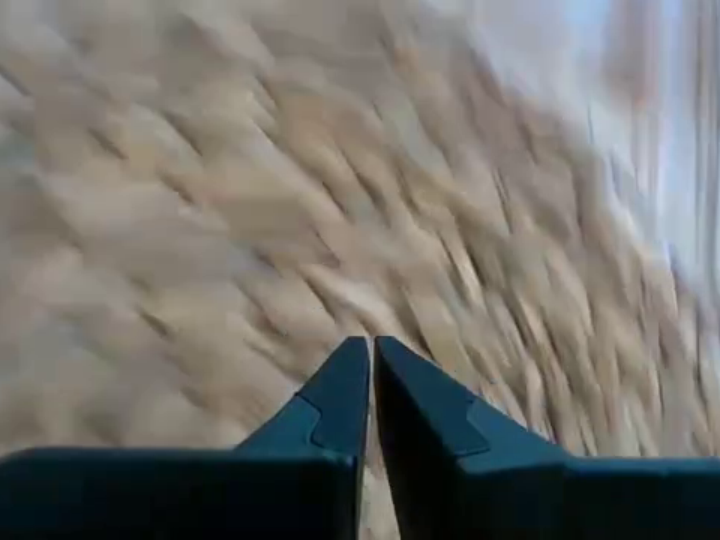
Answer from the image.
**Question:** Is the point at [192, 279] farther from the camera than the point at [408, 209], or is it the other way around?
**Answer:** the point at [408, 209]

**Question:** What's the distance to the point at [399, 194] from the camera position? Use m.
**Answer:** 0.162 meters

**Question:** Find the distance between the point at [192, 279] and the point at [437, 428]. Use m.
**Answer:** 0.096 meters

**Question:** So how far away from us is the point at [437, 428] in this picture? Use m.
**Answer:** 0.066 meters

